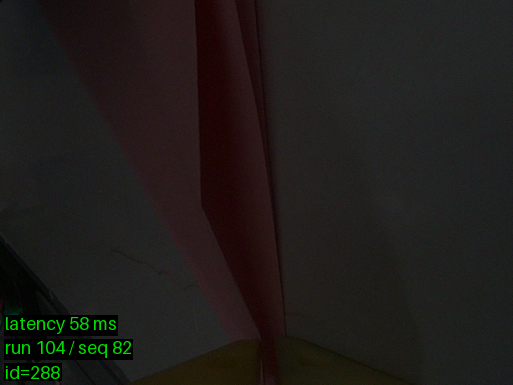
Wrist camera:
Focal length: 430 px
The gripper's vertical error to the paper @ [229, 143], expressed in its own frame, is 0.046 m up.
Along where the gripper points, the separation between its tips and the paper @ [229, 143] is 0.012 m.
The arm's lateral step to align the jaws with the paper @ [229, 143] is 0.008 m to the left.
